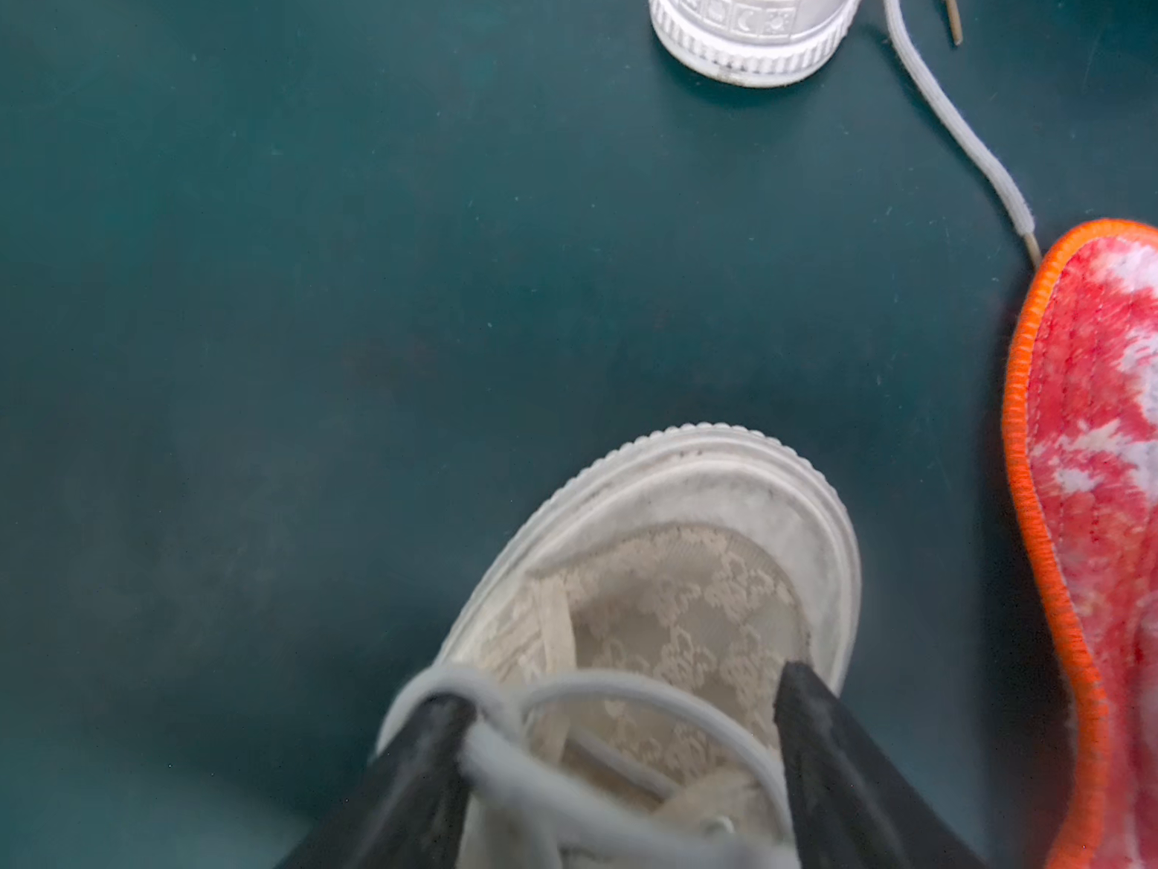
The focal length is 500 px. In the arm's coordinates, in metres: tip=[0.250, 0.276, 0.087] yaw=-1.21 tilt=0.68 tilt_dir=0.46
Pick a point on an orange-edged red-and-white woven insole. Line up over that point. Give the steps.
Orange-edged red-and-white woven insole: pixel (1127, 411)
Where the gripper would land: (643, 629)
Offset right in the picture ≈ 0.160 m
Offset up in the picture ≈ 0.068 m
Picture right, in the arm's axes = (cos(yaw), sin(yaw)) = (cos(-1.21), sin(-1.21)) = (0.353, -0.936)
Picture up, in the arm's axes = (-sin(yaw), cos(yaw)) = (0.936, 0.353)
Move = offset right × picture right + offset up × picture up = 0.160 × (0.353, -0.936) + 0.068 × (0.936, 0.353) = (0.120, -0.126) m
Goal = tip + move = (0.250, 0.276) + (0.120, -0.126) = (0.370, 0.150) m
Distance to move = √(0.120² + (-0.126)²) = 0.174 m
Already lined up (within 0.02 m)? 0.174 ≥ 0.02, so no
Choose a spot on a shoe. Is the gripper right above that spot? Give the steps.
Shoe: pixel (750, 30)
Where the gripper would land: (643, 629)
Offset right in the picture ≈ 0.039 m
Offset up in the picture ≈ 0.193 m
Picture right, in the arm's axes = (cos(yaw), sin(yaw)) = (cos(-1.21), sin(-1.21)) = (0.353, -0.936)
Picture up, in the arm's axes = (-sin(yaw), cos(yaw)) = (0.936, 0.353)
Move = offset right × picture right + offset up × picture up = 0.039 × (0.353, -0.936) + 0.193 × (0.936, 0.353) = (0.194, 0.032) m
Goal = tip + move = (0.250, 0.276) + (0.194, 0.032) = (0.444, 0.308) m
Distance to move = √(0.194² + 0.032²) = 0.197 m
Lined up (within 0.02 m)? 0.197 ≥ 0.02, so no
